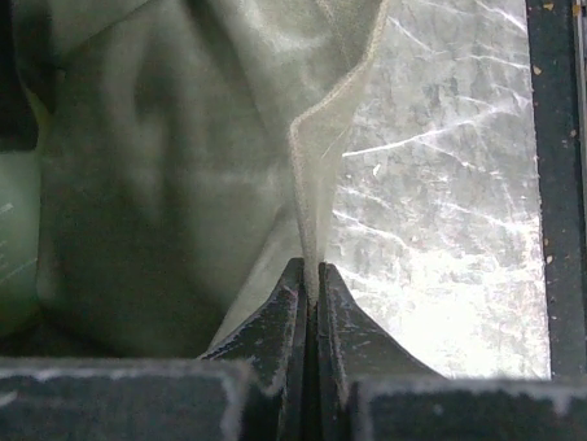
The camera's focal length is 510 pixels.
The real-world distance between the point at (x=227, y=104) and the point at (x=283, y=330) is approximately 15.2cm.
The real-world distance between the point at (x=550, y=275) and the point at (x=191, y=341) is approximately 20.9cm.
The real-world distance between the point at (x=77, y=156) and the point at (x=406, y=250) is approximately 17.7cm.
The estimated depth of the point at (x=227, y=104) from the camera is 22.0cm.
